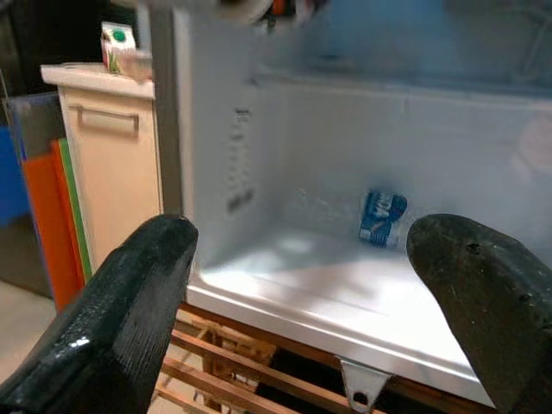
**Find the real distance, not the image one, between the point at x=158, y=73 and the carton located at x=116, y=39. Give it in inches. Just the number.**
27.2

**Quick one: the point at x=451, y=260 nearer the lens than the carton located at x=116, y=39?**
yes

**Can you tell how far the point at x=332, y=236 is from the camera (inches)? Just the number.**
17.4

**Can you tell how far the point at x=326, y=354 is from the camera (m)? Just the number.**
0.319

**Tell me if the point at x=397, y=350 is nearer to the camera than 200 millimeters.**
no

